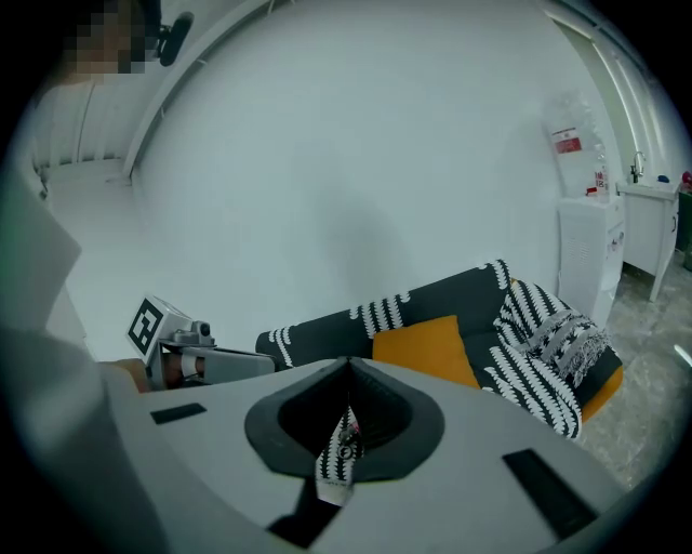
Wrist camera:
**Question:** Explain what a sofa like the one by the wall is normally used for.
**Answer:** It is normally used for sitting or lounging on.

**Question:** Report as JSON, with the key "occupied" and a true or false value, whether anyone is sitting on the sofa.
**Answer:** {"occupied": false}

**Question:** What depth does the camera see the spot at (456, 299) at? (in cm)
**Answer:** Along the camera's viewing axis, the spot at (456, 299) is 66.0 centimeters out.

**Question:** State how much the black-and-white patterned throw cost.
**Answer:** Can't tell from the photo.

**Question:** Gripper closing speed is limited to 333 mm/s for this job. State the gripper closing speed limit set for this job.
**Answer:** The gripper closing speed limit is 333 mm/s.

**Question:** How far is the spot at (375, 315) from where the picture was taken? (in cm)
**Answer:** The spot at (375, 315) appears at a camera distance of 77.3 centimeters.

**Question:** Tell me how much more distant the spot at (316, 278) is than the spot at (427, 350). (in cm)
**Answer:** Relative to the spot at (427, 350), the spot at (316, 278) is further back by 27.7 centimeters.

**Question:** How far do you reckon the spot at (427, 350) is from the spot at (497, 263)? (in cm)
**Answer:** The vector from the spot at (427, 350) to the spot at (497, 263) has a length of 53.0 centimeters.

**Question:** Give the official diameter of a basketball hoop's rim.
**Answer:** 18 inches (about 46 cm).

